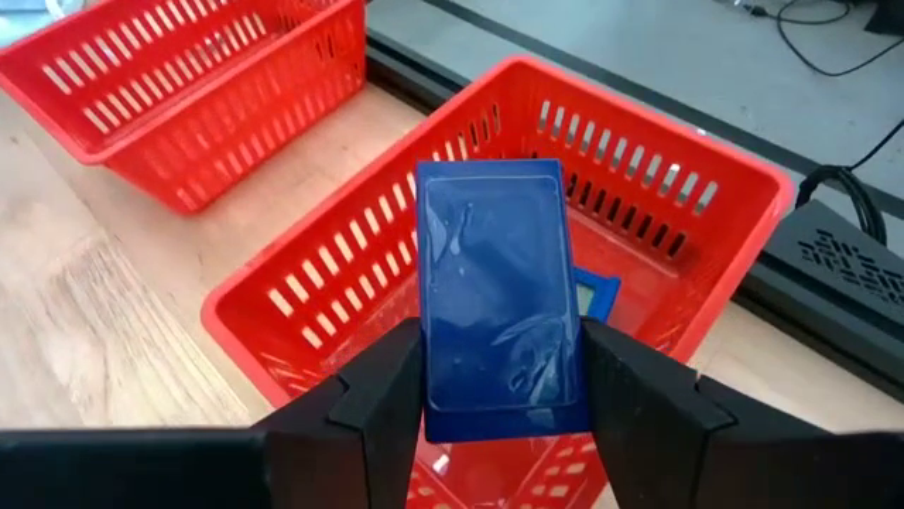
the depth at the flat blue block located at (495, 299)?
9.4 centimeters

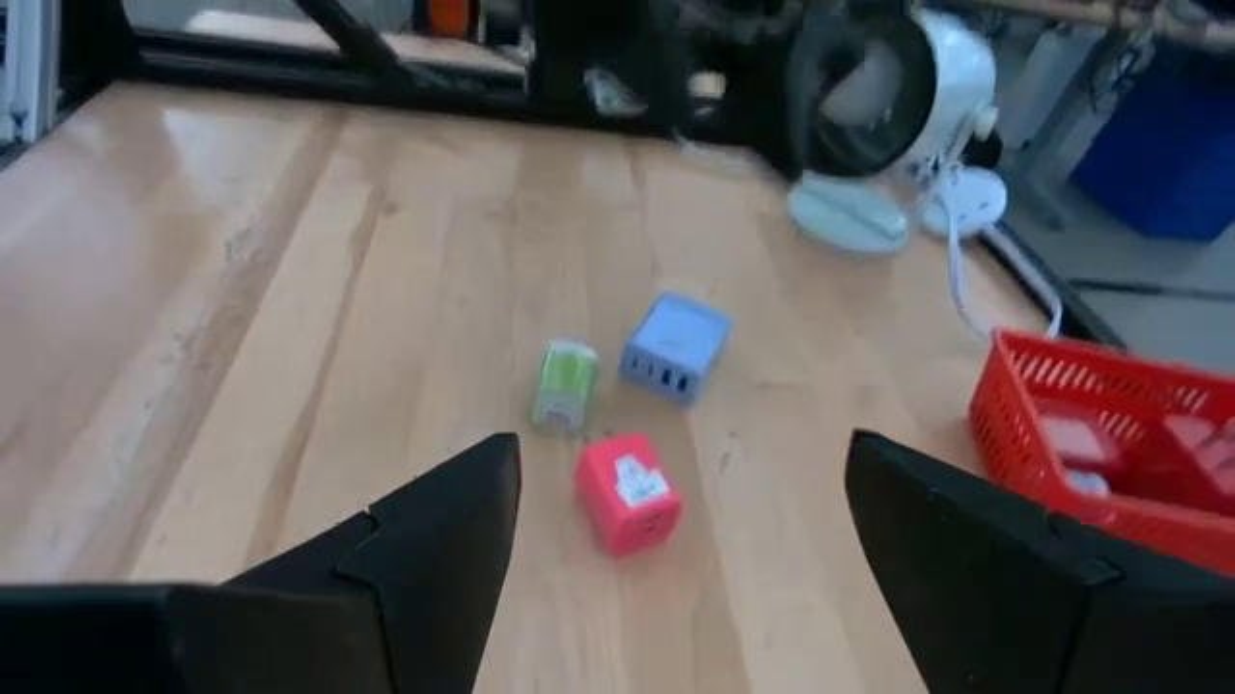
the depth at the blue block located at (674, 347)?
32.8 centimeters

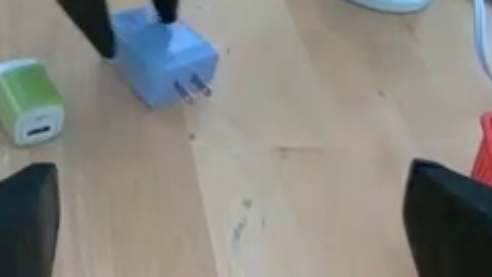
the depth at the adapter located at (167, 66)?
35.4 centimeters

